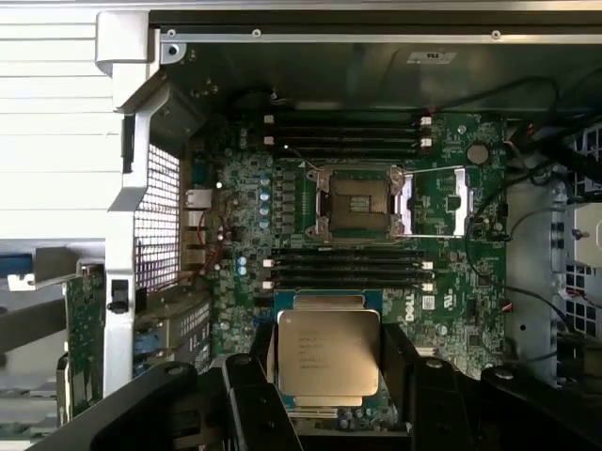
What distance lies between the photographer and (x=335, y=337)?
5.25 inches

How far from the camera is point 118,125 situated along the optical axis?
0.39 metres

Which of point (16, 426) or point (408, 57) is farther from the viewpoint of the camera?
point (16, 426)

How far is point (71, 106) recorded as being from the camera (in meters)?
0.39

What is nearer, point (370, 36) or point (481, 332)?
point (370, 36)

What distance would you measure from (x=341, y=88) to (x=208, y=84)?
0.11 metres

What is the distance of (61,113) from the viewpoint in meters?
0.39

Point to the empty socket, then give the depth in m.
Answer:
(359, 202), 0.361 m

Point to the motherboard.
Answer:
(469,234)

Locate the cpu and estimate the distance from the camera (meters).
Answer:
(326,349), 0.133 meters

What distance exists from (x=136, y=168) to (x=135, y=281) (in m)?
0.07

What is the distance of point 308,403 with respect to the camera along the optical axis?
0.13m

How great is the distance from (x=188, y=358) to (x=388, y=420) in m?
0.20

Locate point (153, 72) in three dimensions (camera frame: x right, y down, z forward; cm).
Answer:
(-8.7, -9.4, 21.9)

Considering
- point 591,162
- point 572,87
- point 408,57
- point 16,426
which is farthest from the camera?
point 16,426

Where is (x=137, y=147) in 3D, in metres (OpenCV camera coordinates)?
(-0.102, -0.052, 0.231)

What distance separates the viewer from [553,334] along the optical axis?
14.62 inches

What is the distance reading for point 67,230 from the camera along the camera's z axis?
1.274ft

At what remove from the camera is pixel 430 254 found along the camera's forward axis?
36.2cm

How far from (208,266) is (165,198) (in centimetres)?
8.9
